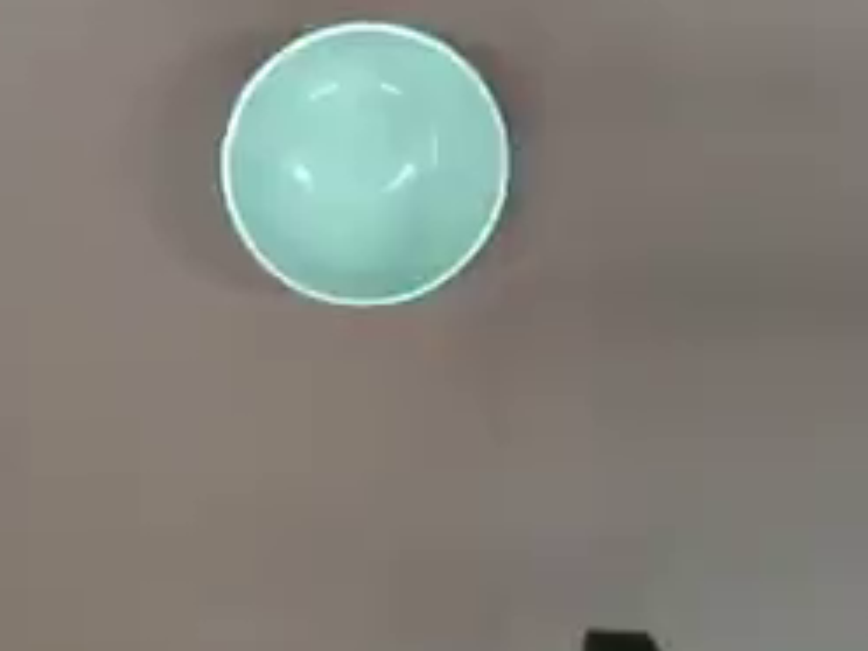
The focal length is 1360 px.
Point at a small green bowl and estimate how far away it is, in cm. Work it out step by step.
Pixel: (369, 162)
Opposite edges: (222, 164), (512, 164)
Span in the image = 512 - 222 = 290 px
Physical span ≈ 12.4 cm
Depth = focal length × physical span / span in the image = 1360 × 12.4 / 290 = 58.2 cm
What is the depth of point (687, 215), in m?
0.630
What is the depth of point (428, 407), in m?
0.648
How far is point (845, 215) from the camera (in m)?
0.629
